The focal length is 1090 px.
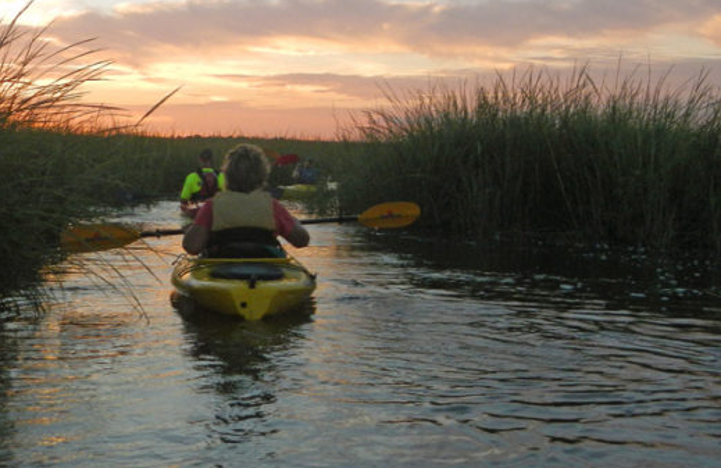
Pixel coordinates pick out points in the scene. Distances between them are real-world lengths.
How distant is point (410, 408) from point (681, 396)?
1.56m

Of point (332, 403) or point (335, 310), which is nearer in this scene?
point (332, 403)

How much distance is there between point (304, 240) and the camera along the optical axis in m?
9.01

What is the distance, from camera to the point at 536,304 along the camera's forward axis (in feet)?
30.7

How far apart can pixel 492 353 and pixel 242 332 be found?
1.80m

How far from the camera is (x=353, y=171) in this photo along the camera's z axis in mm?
17435

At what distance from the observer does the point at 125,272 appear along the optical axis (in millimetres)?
10988

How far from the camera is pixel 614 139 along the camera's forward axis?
552 inches

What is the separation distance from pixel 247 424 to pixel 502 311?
406cm

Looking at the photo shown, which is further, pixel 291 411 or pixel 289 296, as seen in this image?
pixel 289 296

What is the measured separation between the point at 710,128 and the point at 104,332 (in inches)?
337

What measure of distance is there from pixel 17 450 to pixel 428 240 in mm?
10418

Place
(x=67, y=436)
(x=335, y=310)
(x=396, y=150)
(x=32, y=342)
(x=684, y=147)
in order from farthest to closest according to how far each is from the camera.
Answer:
(x=396, y=150) → (x=684, y=147) → (x=335, y=310) → (x=32, y=342) → (x=67, y=436)

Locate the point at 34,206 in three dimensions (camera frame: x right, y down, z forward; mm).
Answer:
(-2207, -183, 7190)

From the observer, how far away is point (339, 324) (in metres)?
8.29

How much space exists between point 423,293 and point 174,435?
504 centimetres

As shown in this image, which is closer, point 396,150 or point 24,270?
point 24,270

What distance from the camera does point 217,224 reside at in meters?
8.72

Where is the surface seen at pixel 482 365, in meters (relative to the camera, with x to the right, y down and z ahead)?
(0.74, 0.81, 6.86)

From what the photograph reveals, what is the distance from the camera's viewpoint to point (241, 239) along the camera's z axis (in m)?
8.74

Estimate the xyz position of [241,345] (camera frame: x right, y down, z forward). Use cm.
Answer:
(-81, 75, 737)

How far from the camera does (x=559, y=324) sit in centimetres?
845

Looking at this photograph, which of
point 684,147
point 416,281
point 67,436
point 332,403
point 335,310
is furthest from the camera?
point 684,147
